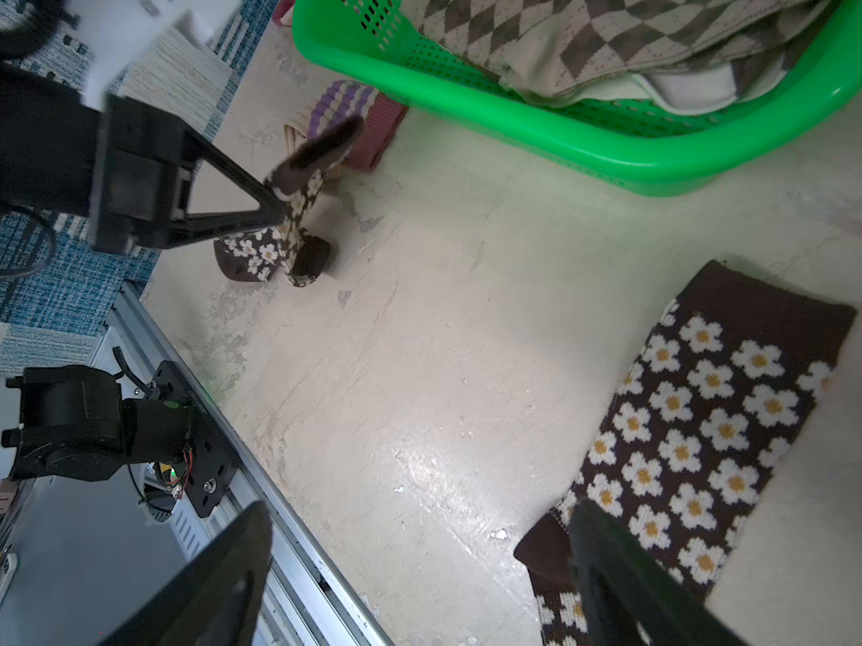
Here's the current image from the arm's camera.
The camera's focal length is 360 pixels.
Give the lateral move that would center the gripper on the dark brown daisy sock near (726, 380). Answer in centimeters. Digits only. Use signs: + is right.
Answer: +16.7
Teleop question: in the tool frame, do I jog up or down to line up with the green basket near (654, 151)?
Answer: up
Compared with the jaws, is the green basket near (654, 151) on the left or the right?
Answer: right
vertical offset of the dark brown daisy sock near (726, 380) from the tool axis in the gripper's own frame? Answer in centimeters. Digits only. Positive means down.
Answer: +2.9
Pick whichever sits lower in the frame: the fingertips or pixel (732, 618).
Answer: pixel (732, 618)
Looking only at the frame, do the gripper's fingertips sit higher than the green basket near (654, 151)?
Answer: no
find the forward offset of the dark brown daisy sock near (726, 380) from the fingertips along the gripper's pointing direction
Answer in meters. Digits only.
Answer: 0.104
